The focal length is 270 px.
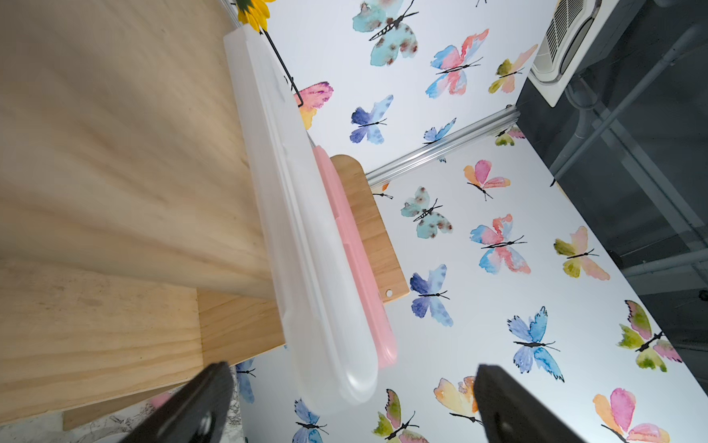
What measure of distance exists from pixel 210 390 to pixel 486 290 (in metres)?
0.706

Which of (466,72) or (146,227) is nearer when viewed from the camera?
(146,227)

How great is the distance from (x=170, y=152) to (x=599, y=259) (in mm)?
844

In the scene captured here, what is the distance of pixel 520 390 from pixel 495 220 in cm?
72.1

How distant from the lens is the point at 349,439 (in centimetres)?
63.6

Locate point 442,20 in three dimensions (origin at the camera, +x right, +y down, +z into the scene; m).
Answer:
(0.157, -0.334, 0.484)

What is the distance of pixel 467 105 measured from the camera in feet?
2.346

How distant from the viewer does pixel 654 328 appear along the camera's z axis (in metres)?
0.567

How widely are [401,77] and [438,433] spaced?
2.397ft

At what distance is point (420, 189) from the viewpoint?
793 millimetres

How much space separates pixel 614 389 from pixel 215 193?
812mm

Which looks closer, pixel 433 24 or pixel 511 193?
pixel 433 24

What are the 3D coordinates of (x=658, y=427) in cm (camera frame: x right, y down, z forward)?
(59.0, 37.3, 51.8)

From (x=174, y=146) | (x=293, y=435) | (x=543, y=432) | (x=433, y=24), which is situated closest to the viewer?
(x=543, y=432)

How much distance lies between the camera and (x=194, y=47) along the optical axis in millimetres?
119

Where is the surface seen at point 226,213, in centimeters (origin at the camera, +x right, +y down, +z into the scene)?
(-4.7, -0.3, 9.9)

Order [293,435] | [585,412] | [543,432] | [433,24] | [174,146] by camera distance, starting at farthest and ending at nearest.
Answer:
[293,435], [585,412], [433,24], [174,146], [543,432]

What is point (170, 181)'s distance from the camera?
0.077 m

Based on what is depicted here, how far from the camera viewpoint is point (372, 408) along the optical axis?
0.644 metres

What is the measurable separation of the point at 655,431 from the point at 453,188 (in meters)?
0.612

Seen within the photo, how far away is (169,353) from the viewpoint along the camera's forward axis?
0.980 feet

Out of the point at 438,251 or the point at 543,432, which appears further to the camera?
the point at 438,251

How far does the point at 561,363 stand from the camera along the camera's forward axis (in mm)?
587
